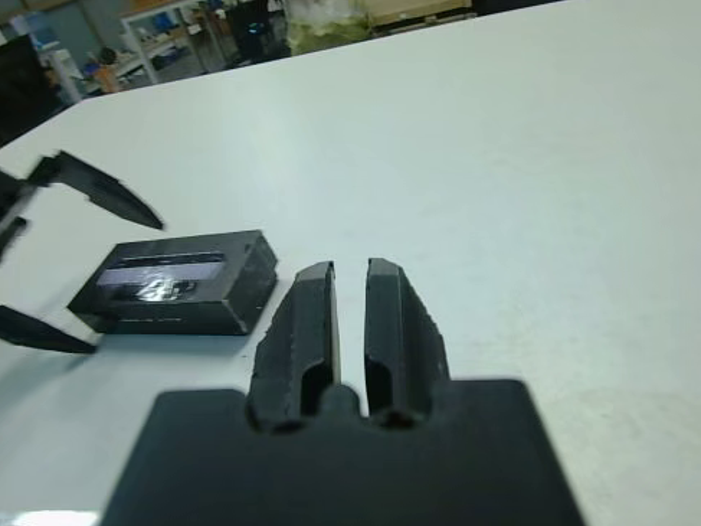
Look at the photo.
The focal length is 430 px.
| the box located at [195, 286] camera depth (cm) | 22.9 |
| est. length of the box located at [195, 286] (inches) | 4.6 |
